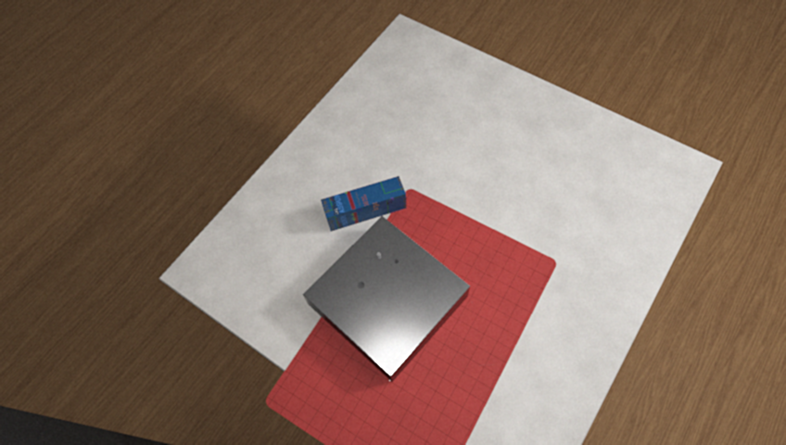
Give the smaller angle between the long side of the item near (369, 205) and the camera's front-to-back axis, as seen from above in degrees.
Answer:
77
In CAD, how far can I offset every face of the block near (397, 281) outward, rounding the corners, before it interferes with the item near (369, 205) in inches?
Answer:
1.1
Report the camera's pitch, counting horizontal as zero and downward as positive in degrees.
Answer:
63
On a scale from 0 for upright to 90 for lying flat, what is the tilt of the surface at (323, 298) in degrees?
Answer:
90
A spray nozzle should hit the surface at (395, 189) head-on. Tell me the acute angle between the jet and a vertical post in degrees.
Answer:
0
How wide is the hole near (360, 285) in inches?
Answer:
0.5
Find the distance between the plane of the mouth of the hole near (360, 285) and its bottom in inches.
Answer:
0.4
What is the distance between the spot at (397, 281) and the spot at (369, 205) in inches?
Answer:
6.4
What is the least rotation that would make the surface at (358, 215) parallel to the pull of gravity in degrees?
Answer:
0
